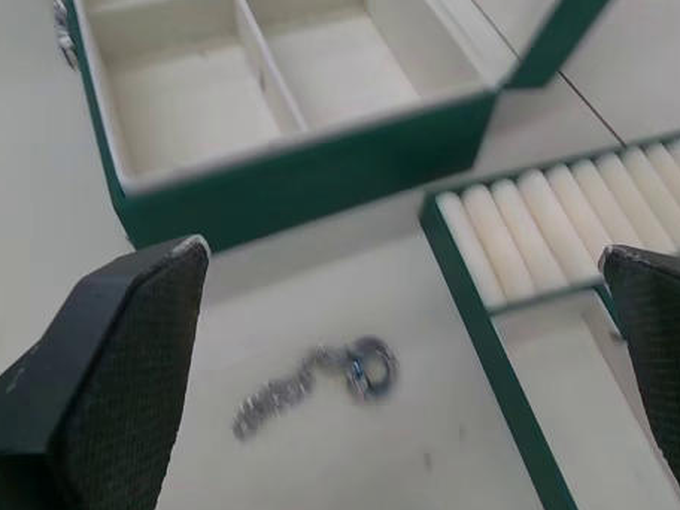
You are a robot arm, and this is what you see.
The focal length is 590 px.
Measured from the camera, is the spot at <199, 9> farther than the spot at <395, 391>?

Yes.

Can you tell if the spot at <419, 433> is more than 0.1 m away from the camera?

Yes.

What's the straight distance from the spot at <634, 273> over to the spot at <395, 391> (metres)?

0.160 m.

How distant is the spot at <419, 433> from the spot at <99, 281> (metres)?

0.181 m.

